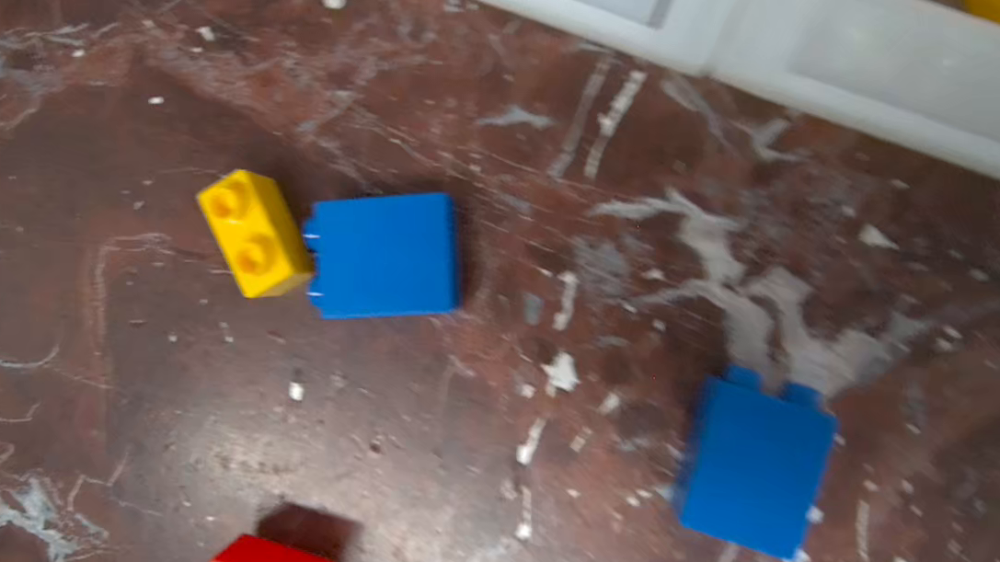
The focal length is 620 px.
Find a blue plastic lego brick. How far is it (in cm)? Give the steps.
Position in the image: (382, 245)
Edge pixels: (315, 262), (455, 252)
Apparent size = √((455 - 315)² + (262 - 252)²) = 140 px
True size ≈ 4.0 cm
Distance = focal length · true size / apparent size = 620 · 4.0 / 140 = 17.7 cm
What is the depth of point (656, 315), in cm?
18.2
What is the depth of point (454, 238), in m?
0.18
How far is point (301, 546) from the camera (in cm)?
19.7
